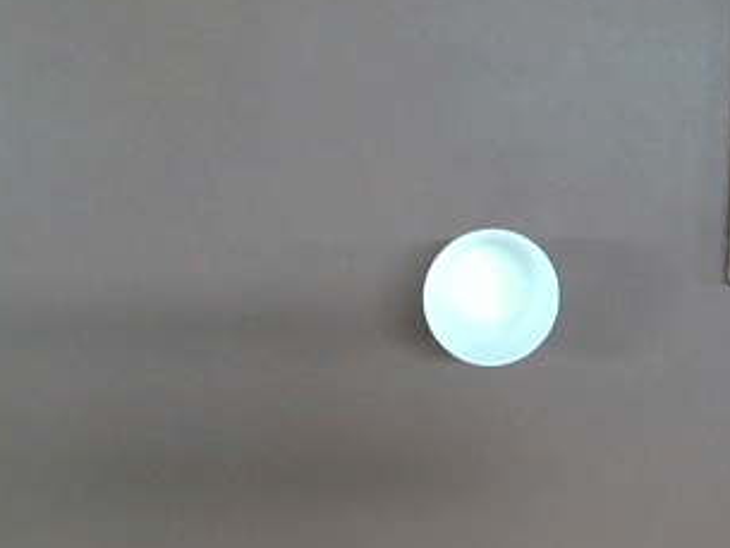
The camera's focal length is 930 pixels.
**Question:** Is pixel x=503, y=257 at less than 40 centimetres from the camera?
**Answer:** no

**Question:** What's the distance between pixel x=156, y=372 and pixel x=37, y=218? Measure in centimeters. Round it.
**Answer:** About 12 centimetres apart.

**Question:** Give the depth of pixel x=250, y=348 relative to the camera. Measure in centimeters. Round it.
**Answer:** 62 centimetres, roughly.

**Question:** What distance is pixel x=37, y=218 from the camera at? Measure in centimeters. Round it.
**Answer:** Looks like 63 centimetres.

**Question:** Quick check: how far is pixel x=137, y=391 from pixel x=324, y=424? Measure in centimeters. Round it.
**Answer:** approx 13 centimetres

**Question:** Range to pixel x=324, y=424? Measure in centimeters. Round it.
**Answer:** I'd say 62 centimetres.

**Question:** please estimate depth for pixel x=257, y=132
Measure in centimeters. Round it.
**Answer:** I'd estimate 61 centimetres.

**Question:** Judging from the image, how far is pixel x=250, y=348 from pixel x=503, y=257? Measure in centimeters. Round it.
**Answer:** 18 centimetres or so.

